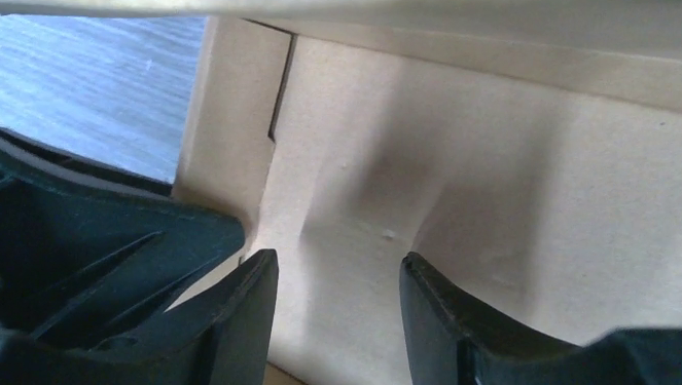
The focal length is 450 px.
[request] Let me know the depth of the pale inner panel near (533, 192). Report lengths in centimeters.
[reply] Roughly 13.6 cm.
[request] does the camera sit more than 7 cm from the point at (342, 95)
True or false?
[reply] True.
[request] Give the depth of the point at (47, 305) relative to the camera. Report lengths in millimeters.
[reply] Roughly 120 mm.
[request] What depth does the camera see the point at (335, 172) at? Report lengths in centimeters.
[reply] Roughly 16.0 cm.
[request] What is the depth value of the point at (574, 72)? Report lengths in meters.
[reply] Roughly 0.123 m.
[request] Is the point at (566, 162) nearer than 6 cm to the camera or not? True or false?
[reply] False.
